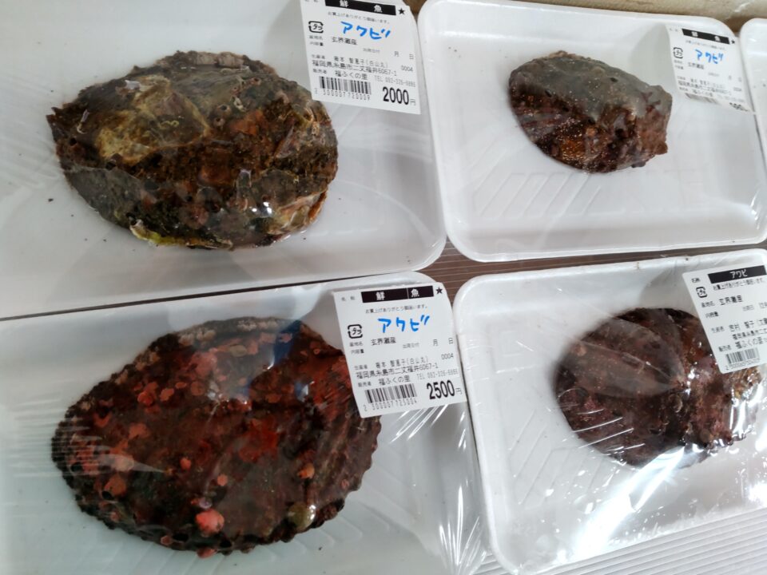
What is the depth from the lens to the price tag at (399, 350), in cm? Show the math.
Edges: (389, 286), (409, 410)
Actual size across the view ≈ 6.0 cm
Apparent size = √((409 − 389)² + (410 − 286)²) = 126 px
Focal length ≈ 530 px
Depth = focal length × actual size ÷ apparent size = 530 × 6.0 ÷ 126 = 25.2 cm
